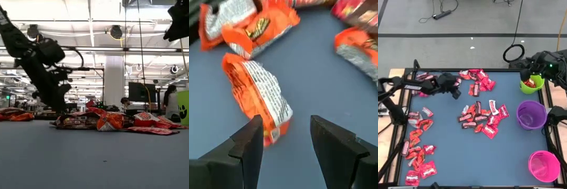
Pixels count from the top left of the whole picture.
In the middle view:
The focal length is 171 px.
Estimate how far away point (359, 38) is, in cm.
14.5
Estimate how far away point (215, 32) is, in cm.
15.1
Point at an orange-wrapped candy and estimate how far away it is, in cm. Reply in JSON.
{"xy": [257, 100], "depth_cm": 12.6}
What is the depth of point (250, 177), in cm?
7.7
